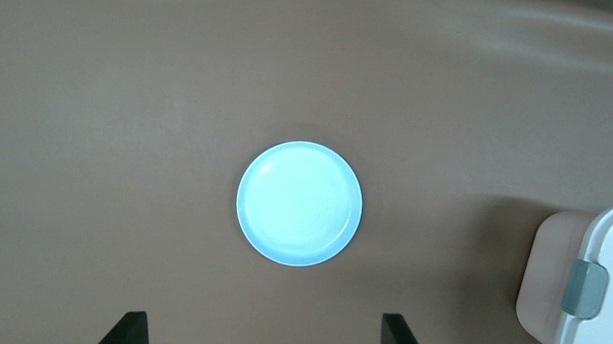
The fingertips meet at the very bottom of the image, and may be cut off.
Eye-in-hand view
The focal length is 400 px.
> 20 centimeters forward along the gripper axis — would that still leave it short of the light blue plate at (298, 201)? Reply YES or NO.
YES
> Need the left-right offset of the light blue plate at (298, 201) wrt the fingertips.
2.4 centimeters to the right
